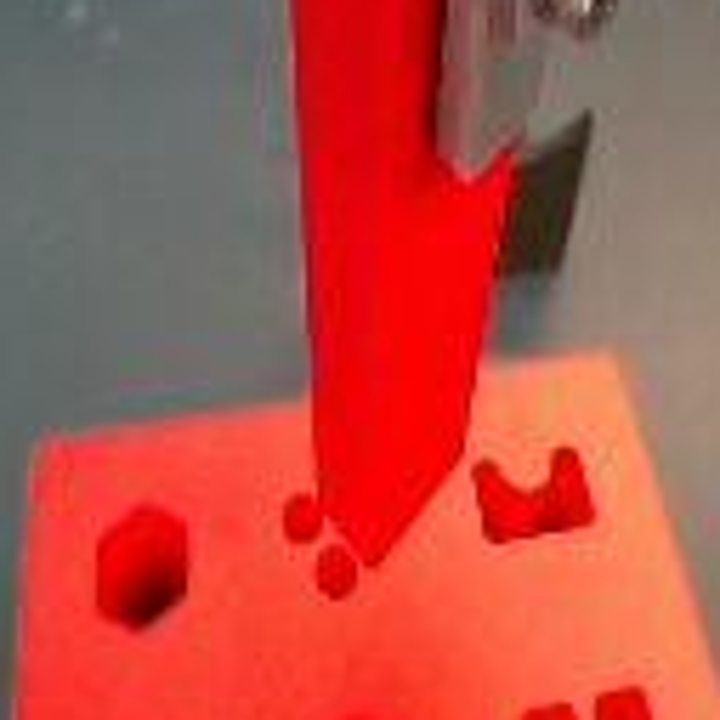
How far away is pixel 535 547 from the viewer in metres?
0.320

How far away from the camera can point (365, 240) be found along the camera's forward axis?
155 millimetres

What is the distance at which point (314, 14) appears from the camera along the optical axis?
0.432 ft

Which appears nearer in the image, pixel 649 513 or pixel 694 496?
pixel 649 513

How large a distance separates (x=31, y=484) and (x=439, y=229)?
8.54 inches

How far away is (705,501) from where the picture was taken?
384 millimetres

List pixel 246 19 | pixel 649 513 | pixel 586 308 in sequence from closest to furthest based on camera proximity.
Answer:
pixel 649 513
pixel 586 308
pixel 246 19

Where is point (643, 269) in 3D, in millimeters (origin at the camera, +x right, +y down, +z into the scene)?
(142, -34, 442)

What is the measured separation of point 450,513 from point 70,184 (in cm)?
25.4

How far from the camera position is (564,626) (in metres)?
0.306

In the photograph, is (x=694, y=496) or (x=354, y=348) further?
(x=694, y=496)

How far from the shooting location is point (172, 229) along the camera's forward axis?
0.448 meters

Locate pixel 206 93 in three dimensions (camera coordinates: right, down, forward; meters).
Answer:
(-0.086, -0.113, 0.493)

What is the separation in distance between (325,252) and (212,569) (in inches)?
6.62

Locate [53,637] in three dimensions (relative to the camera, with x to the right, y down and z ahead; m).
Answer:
(-0.101, 0.068, 0.302)

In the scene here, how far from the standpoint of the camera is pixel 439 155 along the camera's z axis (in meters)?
0.144

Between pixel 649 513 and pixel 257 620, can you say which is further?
pixel 649 513

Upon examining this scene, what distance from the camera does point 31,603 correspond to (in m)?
0.306

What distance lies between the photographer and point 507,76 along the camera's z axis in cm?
13.2

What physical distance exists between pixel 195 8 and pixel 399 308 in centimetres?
40.3

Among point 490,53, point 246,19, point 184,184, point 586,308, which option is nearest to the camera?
point 490,53

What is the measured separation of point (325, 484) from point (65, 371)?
0.216m

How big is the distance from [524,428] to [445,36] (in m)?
0.225
